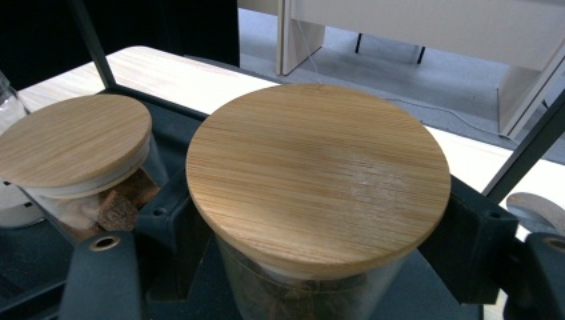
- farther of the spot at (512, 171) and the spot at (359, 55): the spot at (359, 55)
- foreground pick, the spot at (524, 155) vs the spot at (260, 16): the spot at (524, 155)
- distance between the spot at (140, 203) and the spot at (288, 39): 161.6 cm
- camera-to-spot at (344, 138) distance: 6.9 cm
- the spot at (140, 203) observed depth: 15.5 cm
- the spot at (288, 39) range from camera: 160.9 cm
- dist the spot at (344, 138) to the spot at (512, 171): 17.1 cm
